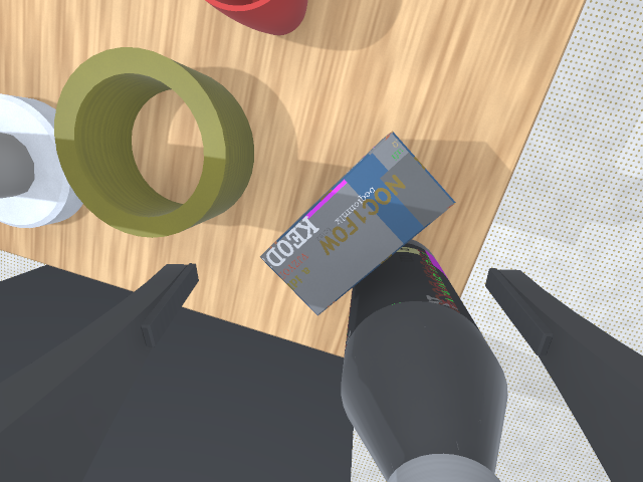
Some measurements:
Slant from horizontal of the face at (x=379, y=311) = 89 degrees
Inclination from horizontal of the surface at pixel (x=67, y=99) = 0 degrees
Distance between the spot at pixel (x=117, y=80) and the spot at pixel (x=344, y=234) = 0.155 m
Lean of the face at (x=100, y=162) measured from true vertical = 0 degrees
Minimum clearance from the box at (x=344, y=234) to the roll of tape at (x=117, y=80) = 0.042 m
